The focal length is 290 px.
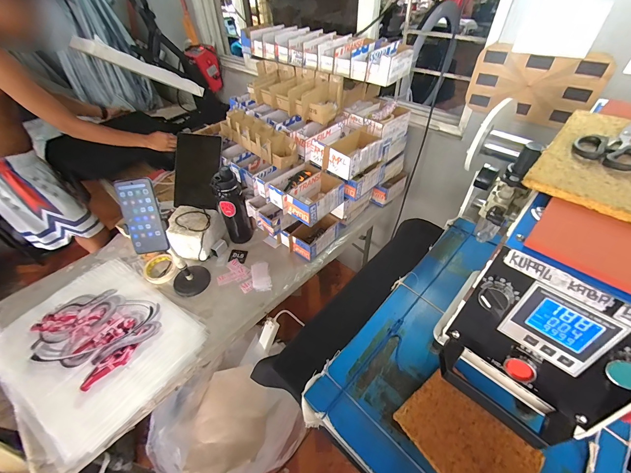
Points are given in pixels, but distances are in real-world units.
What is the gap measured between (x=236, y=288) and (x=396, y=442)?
23.27 inches

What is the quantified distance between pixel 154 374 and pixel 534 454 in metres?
0.77

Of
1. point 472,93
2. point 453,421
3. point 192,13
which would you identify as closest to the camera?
point 453,421

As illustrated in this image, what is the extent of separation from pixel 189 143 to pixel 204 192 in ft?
0.91

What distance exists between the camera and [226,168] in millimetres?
833

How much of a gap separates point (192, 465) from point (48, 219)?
1.25 meters

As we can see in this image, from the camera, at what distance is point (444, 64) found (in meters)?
1.42

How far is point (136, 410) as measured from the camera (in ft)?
2.12

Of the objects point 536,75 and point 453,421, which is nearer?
point 453,421

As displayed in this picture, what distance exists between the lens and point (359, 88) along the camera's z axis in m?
0.97

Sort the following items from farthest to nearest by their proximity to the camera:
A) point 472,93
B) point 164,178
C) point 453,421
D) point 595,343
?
point 164,178 > point 472,93 > point 453,421 > point 595,343

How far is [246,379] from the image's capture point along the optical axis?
871 millimetres

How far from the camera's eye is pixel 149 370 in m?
0.71

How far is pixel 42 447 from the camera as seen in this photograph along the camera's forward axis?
606 mm

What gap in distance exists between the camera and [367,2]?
0.93 metres

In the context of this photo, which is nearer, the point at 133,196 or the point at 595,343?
the point at 595,343

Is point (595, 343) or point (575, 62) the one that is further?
point (575, 62)

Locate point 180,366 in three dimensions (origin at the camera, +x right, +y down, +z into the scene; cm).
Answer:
(-33.6, 32.4, 71.4)

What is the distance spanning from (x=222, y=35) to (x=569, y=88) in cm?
181.2

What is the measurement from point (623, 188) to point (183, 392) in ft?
3.73

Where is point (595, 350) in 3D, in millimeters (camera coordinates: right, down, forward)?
(249, 101, 255)

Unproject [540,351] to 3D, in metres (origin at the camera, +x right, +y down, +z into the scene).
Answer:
(0.225, 0.115, 0.286)

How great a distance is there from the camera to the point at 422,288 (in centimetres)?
63.3
